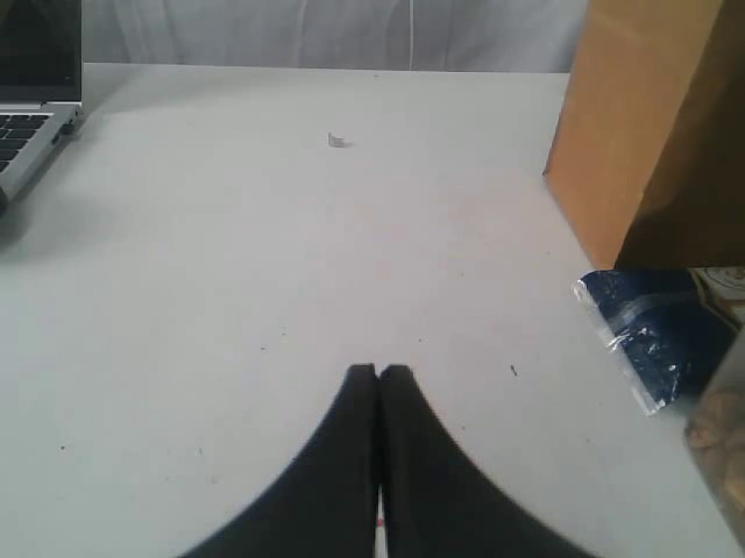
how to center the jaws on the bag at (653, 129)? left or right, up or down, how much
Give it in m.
Right 0.157 meters; up 0.023 meters
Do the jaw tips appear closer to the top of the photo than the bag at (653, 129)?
No
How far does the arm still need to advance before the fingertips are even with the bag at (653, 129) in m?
0.227 meters
